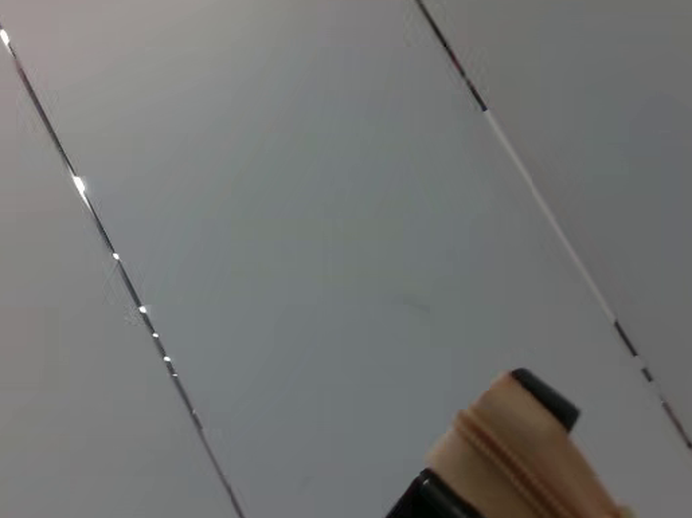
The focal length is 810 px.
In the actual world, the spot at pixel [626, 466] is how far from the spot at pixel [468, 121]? 36.2 cm.
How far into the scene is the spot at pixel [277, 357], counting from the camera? 75.0 cm.
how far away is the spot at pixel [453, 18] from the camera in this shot 82.8 cm.
